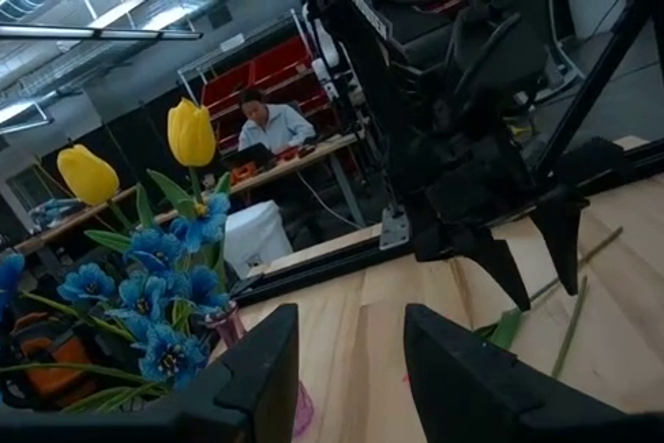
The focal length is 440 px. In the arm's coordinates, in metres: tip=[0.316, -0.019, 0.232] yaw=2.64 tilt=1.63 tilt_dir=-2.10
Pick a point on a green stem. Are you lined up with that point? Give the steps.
Green stem: pixel (558, 365)
Going straight down, the gripper lands: below the image
Offset right in the image ≈ 0.125 m
Offset up in the image ≈ 0.240 m
Image right, in the arm's axes = (cos(yaw), sin(yaw)) = (cos(2.64), sin(2.64)) = (-0.877, 0.481)
Image up, in the arm's axes = (-sin(yaw), cos(yaw)) = (-0.481, -0.877)
Move = offset right * image right + offset up * image up = 0.125 * (-0.877, 0.481) + 0.240 * (-0.481, -0.877) = (-0.225, -0.150) m
New position = tip + move = (0.316, -0.019) + (-0.225, -0.150) = (0.091, -0.169) m
Length of the move = sqrt((-0.225)^2 + (-0.150)^2) = 0.270 m
Lined up (within 0.02 m)? 0.270 >= 0.02, so no
